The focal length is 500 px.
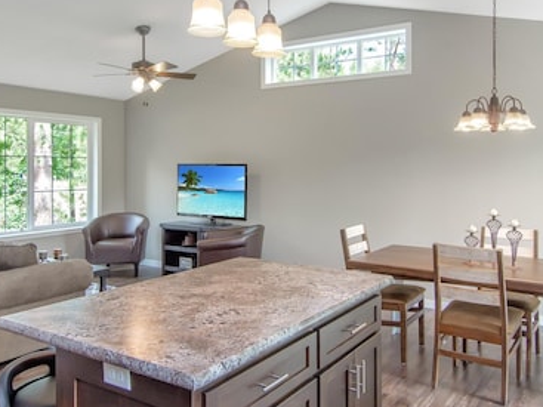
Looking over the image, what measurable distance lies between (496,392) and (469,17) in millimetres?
3476

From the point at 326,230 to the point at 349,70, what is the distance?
6.06 feet

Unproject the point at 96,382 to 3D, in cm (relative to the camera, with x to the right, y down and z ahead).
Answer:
(-52, 53, 151)

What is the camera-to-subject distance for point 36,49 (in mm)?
5527

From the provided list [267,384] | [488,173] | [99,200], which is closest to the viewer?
[267,384]

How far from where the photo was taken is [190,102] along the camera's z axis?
23.1ft

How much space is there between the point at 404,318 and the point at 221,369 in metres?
2.61

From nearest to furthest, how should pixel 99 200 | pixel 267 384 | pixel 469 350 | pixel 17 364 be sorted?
pixel 267 384 < pixel 17 364 < pixel 469 350 < pixel 99 200

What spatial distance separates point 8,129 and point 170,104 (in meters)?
2.09

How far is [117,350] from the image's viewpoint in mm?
1418

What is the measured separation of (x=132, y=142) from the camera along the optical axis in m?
7.73

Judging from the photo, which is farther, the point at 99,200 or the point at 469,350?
the point at 99,200

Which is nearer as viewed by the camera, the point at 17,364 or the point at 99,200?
the point at 17,364

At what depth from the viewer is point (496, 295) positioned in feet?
9.99

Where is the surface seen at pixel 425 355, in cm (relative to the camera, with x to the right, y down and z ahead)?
(118, 117, 382)

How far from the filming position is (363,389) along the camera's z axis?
84.1 inches

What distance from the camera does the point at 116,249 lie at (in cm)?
662

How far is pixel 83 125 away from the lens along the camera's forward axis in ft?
24.0

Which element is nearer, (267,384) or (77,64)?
(267,384)

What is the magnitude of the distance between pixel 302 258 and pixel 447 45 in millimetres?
2853

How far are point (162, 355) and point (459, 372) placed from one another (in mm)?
2819

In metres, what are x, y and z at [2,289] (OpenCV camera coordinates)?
(-1.80, 0.58, 3.45)

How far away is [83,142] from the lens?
290 inches
